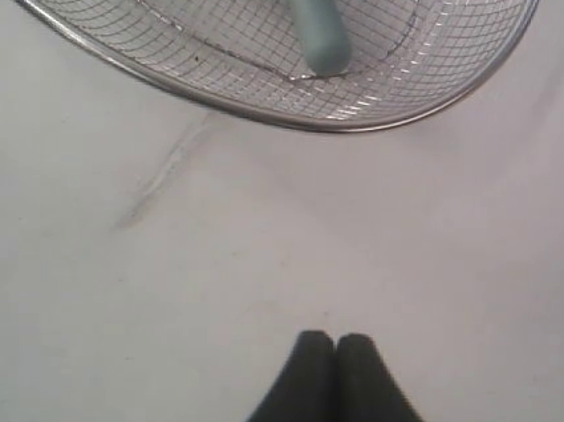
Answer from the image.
1. Distance of pixel (x=116, y=102) from the lens? Use inches.
13.6 inches
2. which one is more distant pixel (x=357, y=354) or pixel (x=471, y=345)
Pixel (x=471, y=345)
3. How far from pixel (x=116, y=102) is pixel (x=473, y=242)? Use inches.
7.7 inches
